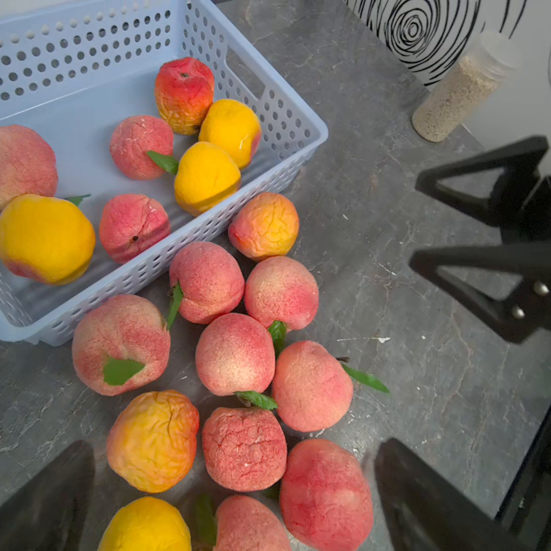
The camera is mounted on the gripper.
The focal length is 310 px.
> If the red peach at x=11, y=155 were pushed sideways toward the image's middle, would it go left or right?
right
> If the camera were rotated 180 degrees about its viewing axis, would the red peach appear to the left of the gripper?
no
